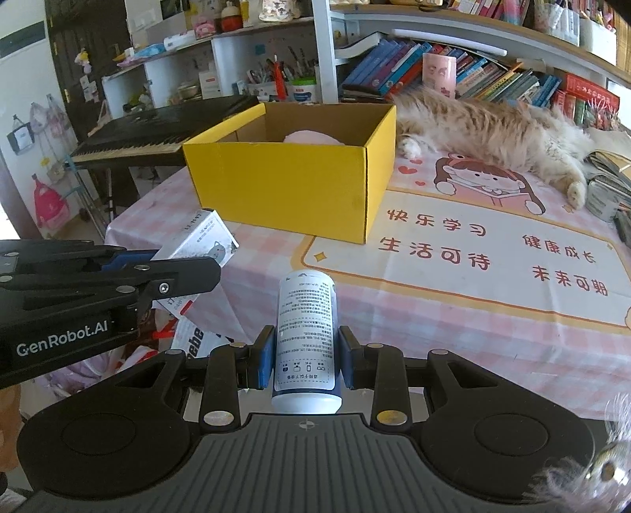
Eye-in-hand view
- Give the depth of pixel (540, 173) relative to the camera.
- 433 millimeters.
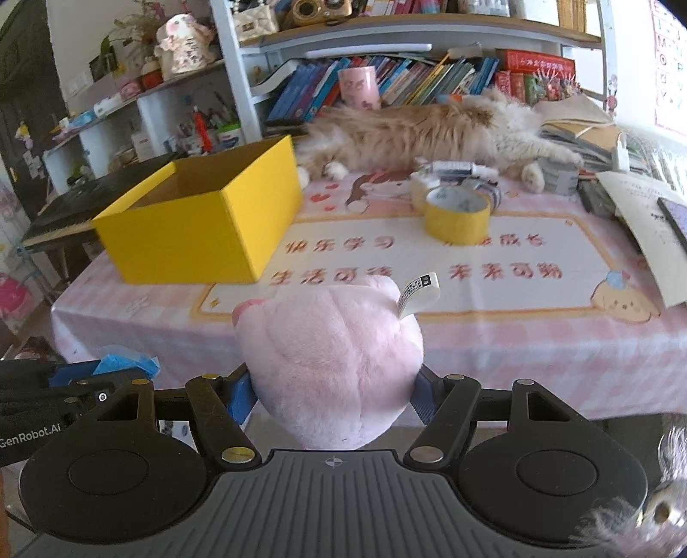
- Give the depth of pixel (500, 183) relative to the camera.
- 475 millimeters.
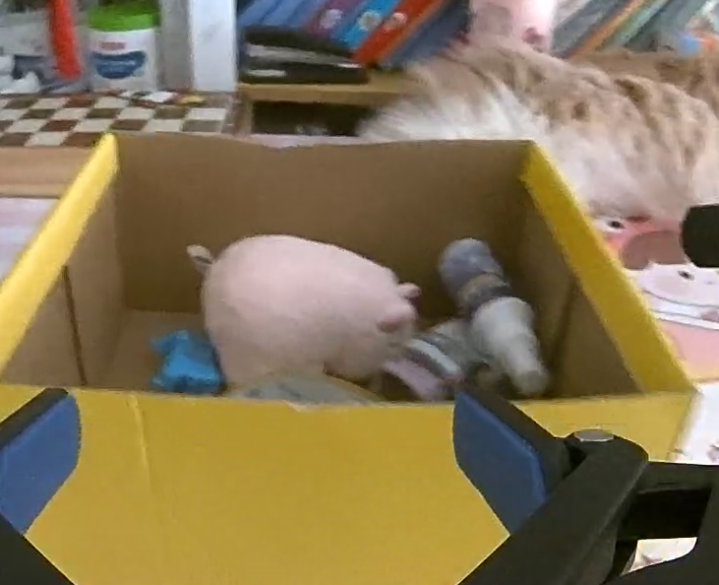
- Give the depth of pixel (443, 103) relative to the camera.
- 563 millimeters.
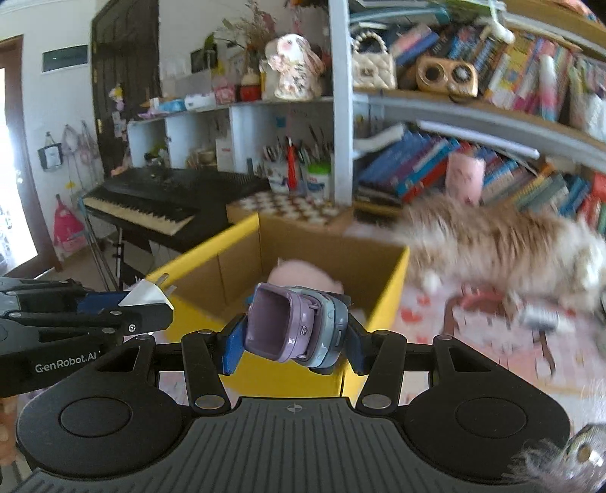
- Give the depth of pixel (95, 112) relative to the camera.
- 1792 millimeters.
